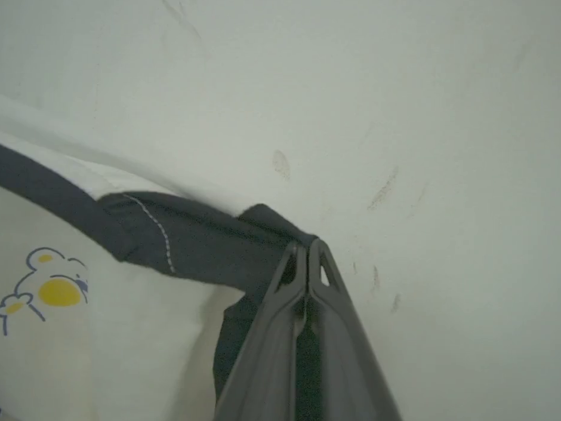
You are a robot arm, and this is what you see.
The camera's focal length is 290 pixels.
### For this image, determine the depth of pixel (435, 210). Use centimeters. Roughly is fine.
Around 15 centimeters.

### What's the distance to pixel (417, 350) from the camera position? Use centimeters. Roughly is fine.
Around 18 centimeters.

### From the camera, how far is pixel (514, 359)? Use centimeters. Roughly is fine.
Around 16 centimeters.

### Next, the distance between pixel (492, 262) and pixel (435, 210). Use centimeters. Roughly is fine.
Around 4 centimeters.

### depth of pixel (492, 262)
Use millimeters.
Around 150 millimeters.

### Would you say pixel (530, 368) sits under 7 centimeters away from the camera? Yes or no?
No.

